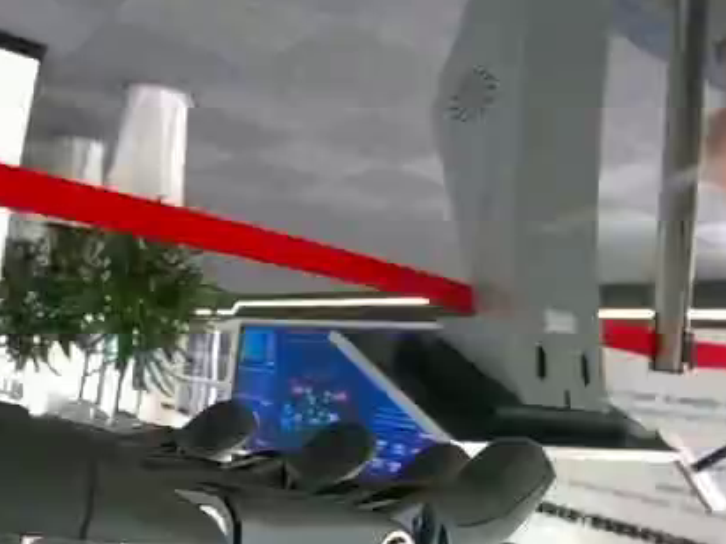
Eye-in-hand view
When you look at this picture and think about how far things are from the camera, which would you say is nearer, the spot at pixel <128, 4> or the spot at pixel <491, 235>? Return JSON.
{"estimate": "spot at pixel <491, 235>"}
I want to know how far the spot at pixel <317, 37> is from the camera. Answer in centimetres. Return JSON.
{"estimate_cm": 233}
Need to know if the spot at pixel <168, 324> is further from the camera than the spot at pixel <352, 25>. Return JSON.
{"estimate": true}
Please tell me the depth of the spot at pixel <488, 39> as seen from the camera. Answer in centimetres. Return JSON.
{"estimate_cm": 123}
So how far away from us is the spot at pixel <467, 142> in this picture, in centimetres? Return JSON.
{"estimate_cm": 122}
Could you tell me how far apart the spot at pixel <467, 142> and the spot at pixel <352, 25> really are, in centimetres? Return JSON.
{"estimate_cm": 113}
